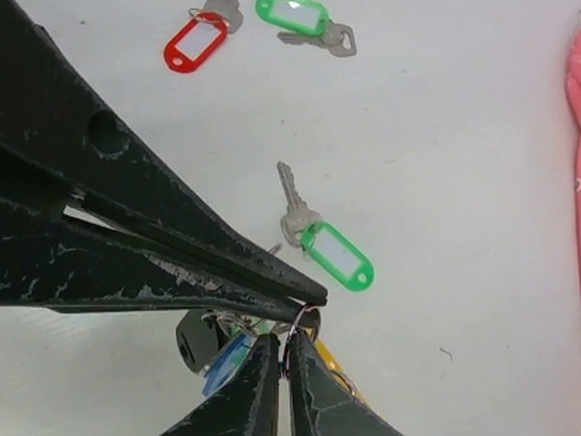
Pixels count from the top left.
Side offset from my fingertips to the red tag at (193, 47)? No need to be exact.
Estimate: 6 cm to the left.

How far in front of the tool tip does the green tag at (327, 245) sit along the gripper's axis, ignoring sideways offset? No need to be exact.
13 cm or so.

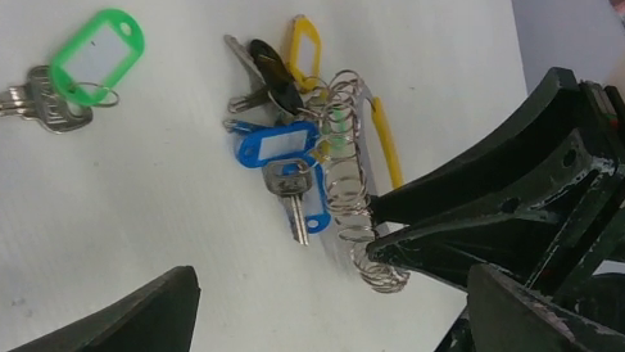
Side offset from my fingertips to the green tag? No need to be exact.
Estimate: 9 cm to the left.

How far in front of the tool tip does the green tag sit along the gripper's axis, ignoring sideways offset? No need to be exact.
9 cm or so.

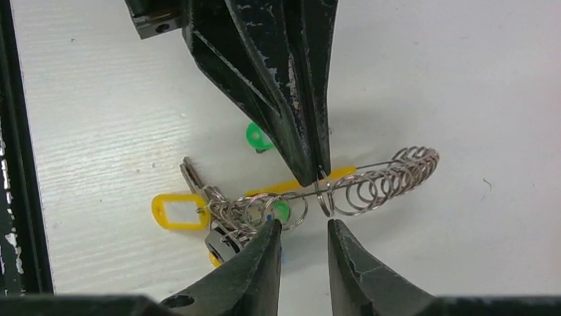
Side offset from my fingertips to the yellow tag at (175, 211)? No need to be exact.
Estimate: 8 cm to the left.

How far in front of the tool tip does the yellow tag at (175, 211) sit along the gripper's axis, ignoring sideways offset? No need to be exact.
6 cm or so.

